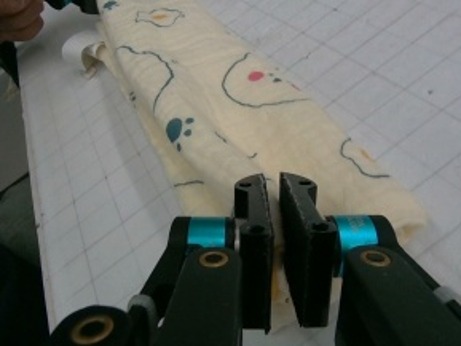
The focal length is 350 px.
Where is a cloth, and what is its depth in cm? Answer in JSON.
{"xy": [235, 125], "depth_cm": 16.7}
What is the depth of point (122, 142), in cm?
21.2
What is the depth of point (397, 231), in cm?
11.0
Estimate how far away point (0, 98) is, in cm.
199.4
